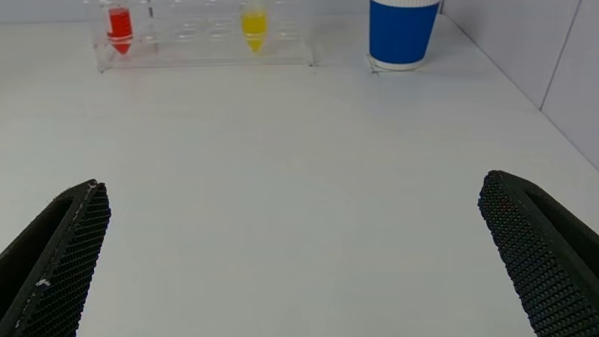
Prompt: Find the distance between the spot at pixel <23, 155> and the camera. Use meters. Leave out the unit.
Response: 0.393

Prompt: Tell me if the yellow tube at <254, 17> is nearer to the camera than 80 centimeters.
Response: Yes

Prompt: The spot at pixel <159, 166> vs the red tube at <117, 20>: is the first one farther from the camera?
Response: No

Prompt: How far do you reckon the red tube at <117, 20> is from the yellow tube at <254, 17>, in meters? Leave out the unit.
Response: 0.146

